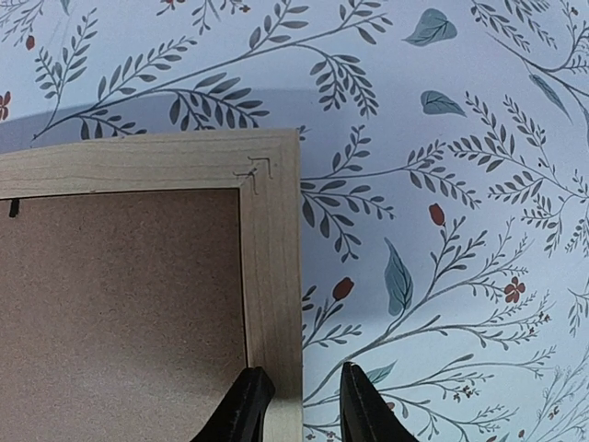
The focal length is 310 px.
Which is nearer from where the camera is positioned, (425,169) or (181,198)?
(181,198)

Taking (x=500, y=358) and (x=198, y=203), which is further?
(x=500, y=358)

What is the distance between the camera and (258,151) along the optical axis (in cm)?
9.0

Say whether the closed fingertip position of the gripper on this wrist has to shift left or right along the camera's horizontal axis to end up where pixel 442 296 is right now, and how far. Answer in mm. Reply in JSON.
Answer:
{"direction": "right", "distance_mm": 63}

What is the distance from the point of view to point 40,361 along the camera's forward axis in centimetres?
9.4

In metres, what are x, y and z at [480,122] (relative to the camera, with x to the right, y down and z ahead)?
(0.085, -0.045, 0.123)

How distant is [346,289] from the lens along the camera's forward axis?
122mm

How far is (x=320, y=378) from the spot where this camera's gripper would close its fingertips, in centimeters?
3.5

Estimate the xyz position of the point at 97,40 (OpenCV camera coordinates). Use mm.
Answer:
(-91, -82, 107)

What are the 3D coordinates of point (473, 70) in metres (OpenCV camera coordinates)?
(0.084, -0.071, 0.121)

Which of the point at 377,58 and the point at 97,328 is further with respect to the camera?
the point at 377,58

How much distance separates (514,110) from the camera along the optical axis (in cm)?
12.4

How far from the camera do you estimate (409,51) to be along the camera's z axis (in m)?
0.12

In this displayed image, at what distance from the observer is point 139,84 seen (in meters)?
0.11

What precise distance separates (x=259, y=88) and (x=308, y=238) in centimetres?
6.1

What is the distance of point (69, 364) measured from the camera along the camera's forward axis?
0.312 ft

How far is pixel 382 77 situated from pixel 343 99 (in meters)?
0.02

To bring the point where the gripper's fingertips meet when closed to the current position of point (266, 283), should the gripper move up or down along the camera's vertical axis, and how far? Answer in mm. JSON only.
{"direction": "up", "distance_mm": 33}

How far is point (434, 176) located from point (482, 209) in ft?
0.10

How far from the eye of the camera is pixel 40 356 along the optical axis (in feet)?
0.31

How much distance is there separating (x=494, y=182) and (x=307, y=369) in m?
0.12

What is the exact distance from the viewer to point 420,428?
0.13m

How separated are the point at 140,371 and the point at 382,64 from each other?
0.507 ft

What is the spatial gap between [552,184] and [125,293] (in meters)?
0.20

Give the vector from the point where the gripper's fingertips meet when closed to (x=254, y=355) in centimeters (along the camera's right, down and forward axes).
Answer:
(-1.5, -0.8, 0.2)
